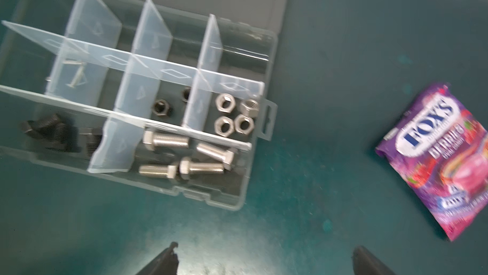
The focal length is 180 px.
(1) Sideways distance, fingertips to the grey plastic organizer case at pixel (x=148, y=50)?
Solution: Left by 13.6 centimeters
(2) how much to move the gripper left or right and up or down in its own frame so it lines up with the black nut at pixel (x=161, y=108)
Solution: Left by 13.5 centimeters, then up by 3.1 centimeters
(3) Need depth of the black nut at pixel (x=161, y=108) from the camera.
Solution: 24.1 centimeters
